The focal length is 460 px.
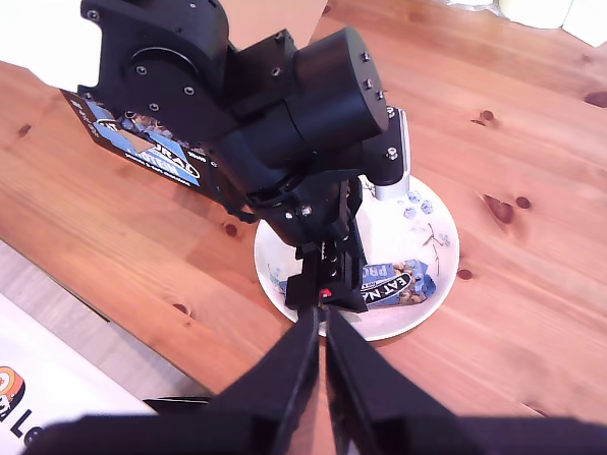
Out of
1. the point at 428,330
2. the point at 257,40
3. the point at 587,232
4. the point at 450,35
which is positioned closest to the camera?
the point at 428,330

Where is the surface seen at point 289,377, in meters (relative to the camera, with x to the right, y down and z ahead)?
(-0.003, 0.029, 0.091)

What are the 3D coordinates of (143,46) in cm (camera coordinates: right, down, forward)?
(-7.4, -8.3, 21.4)

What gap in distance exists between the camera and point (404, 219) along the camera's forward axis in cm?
47.5

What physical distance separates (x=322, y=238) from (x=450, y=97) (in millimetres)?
346

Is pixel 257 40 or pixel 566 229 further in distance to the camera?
pixel 257 40

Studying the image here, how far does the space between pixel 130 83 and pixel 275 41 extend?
3.22 inches

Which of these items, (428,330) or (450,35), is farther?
(450,35)

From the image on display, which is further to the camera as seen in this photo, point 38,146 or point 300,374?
point 38,146

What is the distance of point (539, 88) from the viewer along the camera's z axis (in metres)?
0.570

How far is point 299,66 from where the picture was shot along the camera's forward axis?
245mm

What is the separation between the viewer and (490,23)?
643mm

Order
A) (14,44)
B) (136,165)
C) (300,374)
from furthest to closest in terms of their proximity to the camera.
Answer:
(136,165) > (14,44) > (300,374)

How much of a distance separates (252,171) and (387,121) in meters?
0.086

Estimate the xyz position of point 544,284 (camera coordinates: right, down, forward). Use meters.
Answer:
(0.229, 0.054, 0.435)

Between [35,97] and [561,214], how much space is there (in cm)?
68.1

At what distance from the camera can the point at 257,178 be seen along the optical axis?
28.2 centimetres

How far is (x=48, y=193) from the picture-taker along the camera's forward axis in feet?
1.810

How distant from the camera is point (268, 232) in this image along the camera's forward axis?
18.15 inches

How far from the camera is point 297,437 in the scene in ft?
0.300

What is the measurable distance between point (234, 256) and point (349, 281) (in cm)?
19.3

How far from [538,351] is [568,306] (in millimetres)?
55

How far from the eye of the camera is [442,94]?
1.902 feet
